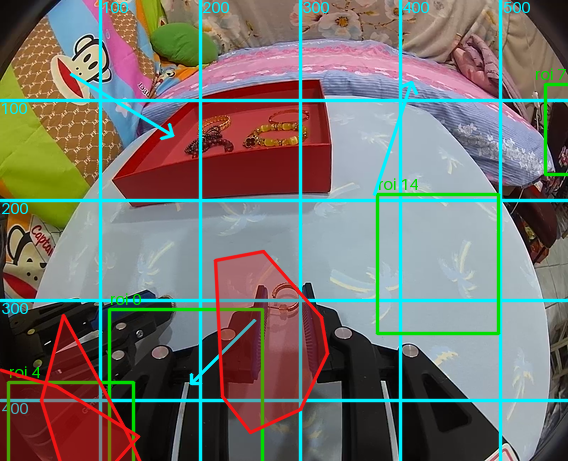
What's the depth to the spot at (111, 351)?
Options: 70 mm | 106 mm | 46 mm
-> 70 mm
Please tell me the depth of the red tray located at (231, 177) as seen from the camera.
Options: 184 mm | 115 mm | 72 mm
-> 184 mm
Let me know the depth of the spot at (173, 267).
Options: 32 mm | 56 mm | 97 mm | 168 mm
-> 168 mm
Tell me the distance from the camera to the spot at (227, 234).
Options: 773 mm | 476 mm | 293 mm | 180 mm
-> 180 mm
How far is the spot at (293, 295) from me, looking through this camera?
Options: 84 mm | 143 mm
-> 143 mm
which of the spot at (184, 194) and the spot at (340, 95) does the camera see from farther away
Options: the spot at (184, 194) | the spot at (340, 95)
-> the spot at (340, 95)
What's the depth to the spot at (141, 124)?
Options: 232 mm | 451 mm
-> 451 mm
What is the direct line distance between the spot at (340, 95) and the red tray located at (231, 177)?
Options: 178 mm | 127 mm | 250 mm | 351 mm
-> 351 mm
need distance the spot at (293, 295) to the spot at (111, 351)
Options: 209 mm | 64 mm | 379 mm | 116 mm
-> 116 mm
